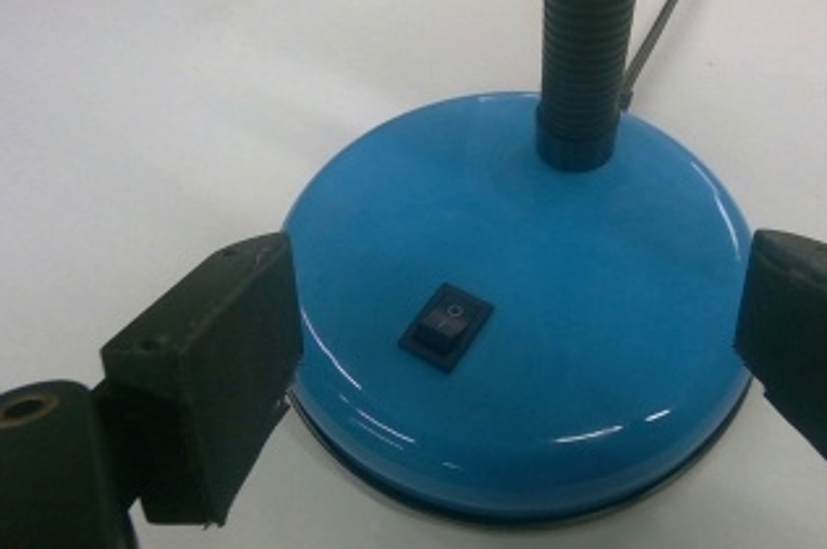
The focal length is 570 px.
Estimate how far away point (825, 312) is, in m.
0.080
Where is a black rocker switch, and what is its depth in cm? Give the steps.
Pixel: (443, 330)
Edge pixels: (425, 358), (466, 294)
Apparent size = sqrt((466 - 425)^2 + (358 - 294)^2) = 76 px
Physical size: about 2.0 cm
Depth = focal length * physical size / apparent size = 570 * 2.0 / 76 = 15.0 cm
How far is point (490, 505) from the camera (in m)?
0.128
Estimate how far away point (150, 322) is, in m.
0.070
